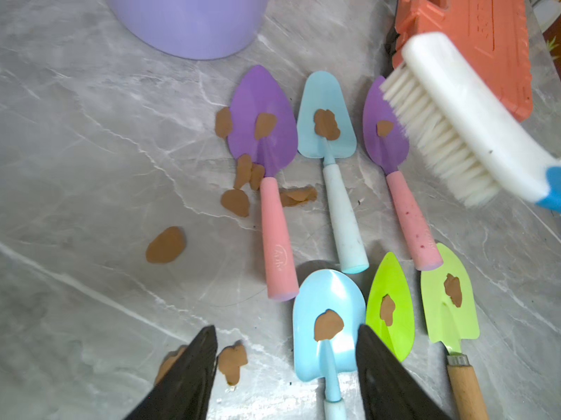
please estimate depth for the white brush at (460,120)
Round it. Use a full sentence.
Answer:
The white brush at (460,120) lies at roughly 0.10 metres from the camera.
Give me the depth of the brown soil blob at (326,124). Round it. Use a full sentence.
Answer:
The estimated depth of the brown soil blob at (326,124) from the camera is 0.26 metres.
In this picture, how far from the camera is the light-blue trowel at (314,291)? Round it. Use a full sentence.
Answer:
Seen from the camera, the light-blue trowel at (314,291) lies at a depth of 0.21 metres.
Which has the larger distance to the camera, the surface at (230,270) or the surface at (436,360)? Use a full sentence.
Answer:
In terms of distance to the camera, between the surface at (230,270) and the surface at (436,360) the larger belongs to the surface at (436,360).
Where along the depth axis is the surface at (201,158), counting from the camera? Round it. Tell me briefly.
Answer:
The depth of the surface at (201,158) is 0.22 metres.
